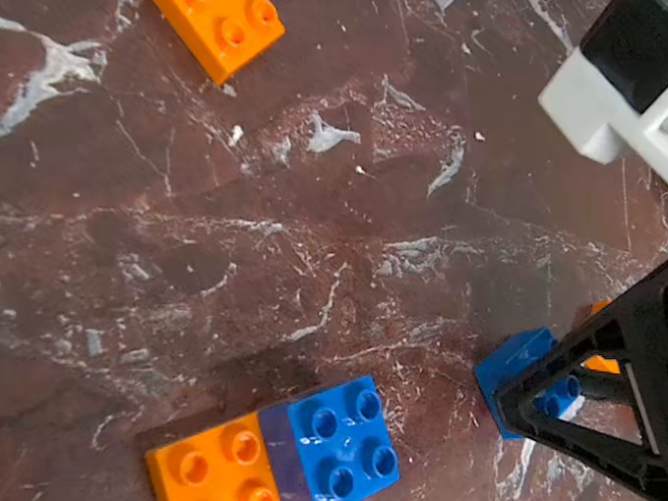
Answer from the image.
From the viewpoint of this photo, point [61, 115] is 0.20 meters away.
Relative to the camera, point [163, 338] sits at a depth of 0.20 meters.
As far as I can tell, point [110, 190] is 0.20 meters from the camera.
Measured from the camera, point [55, 60] is 0.20 meters away.
Point [326, 174] is at a depth of 0.25 meters.
Point [455, 278] lies at roughly 0.27 meters from the camera.
The z-distance from the camera to point [452, 341] is 0.26 meters.
